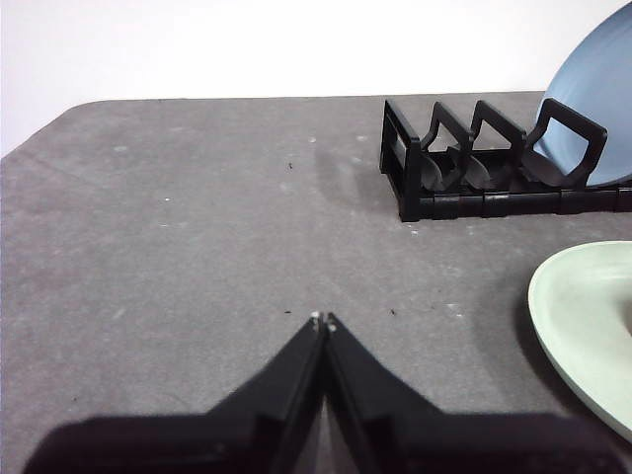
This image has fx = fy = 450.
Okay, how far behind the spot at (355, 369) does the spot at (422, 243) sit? 29 cm.
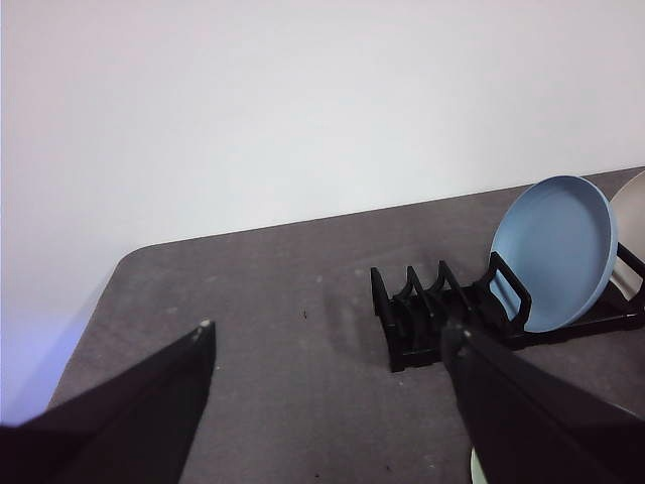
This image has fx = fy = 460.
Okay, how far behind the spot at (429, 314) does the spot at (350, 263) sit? 20 cm.
